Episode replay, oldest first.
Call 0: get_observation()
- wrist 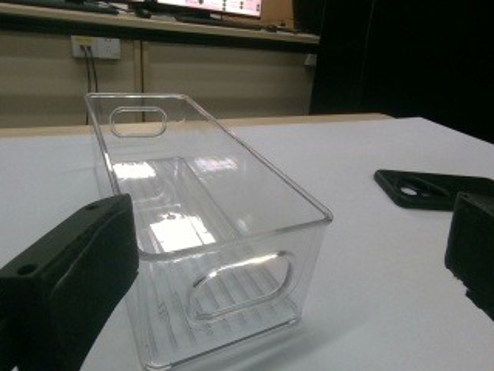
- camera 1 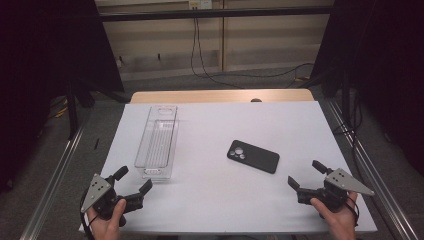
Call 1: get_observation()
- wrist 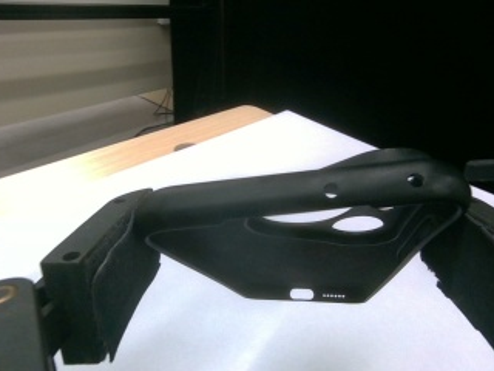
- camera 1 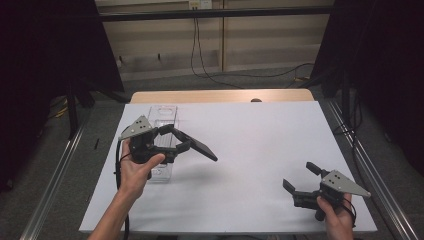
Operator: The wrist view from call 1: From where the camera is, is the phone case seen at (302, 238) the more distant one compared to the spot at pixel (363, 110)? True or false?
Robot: False.
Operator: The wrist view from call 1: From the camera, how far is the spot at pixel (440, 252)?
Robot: 0.090 m.
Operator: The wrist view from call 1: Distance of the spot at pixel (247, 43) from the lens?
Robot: 1.397 m.
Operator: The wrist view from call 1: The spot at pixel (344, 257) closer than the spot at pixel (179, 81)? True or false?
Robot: True.
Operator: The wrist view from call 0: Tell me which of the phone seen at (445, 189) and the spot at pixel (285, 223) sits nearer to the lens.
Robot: The spot at pixel (285, 223).
